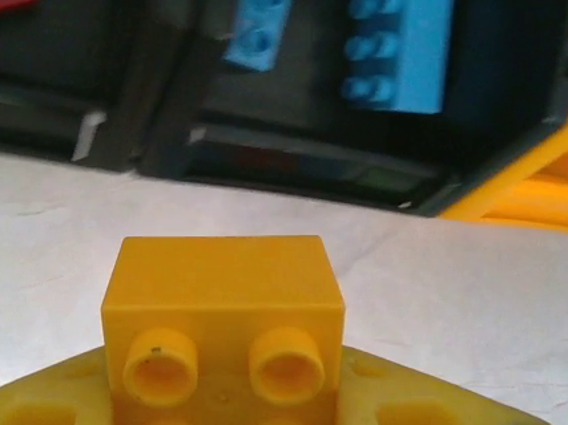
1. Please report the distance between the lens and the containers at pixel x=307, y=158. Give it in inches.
I'd say 7 in.
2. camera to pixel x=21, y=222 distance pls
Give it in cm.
The camera is 18 cm from pixel x=21, y=222.
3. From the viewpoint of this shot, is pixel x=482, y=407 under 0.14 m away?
yes
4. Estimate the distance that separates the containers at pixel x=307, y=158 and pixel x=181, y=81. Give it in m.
It comes to 0.06 m.
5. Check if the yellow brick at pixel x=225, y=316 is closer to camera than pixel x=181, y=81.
yes
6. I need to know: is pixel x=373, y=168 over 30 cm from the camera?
no
